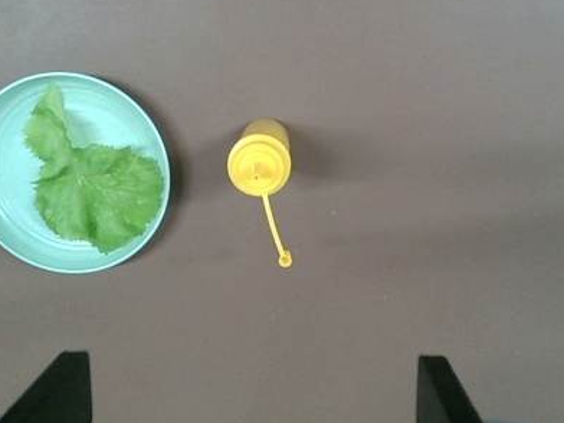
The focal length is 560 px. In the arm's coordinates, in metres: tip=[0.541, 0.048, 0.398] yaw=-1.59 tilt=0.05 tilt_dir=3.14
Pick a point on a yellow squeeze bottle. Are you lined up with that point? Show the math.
Yellow squeeze bottle: at (258, 158)
Spot straight below the gripper: (277, 189)
Offset right in the picture ≈ -0.014 m
Offset up in the picture ≈ 0.024 m
Picture right, in the arm's axes = (cos(yaw), sin(yaw)) = (cos(-1.59), sin(-1.59)) = (-0.019, -1.000)
Picture up, in the arm's axes = (-sin(yaw), cos(yaw)) = (1.000, -0.019)
Move = offset right * picture right + offset up * picture up = -0.014 * (-0.019, -1.000) + 0.024 * (1.000, -0.019) = (0.024, 0.014) m
Goal = tip + move = (0.541, 0.048) + (0.024, 0.014) = (0.565, 0.062) m
Distance to move = sqrt(0.024^2 + 0.014^2) = 0.028 m
Lined up (within 0.02 m)? 0.028 >= 0.02, so no
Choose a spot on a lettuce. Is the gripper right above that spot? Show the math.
Lettuce: at (98, 192)
Spot straight below the gripper: (277, 189)
Offset right in the picture ≈ -0.180 m
Offset up in the picture ≈ -0.028 m
Picture right, in the arm's axes = (cos(yaw), sin(yaw)) = (cos(-1.59), sin(-1.59)) = (-0.019, -1.000)
Picture up, in the arm's axes = (-sin(yaw), cos(yaw)) = (1.000, -0.019)
Move = offset right * picture right + offset up * picture up = -0.180 * (-0.019, -1.000) + (-0.028) * (1.000, -0.019) = (-0.025, 0.181) m
Goal = tip + move = (0.541, 0.048) + (-0.025, 0.181) = (0.516, 0.229) m
Distance to move = sqrt((-0.025)^2 + 0.181^2) = 0.183 m
Lined up (within 0.02 m)? 0.183 >= 0.02, so no
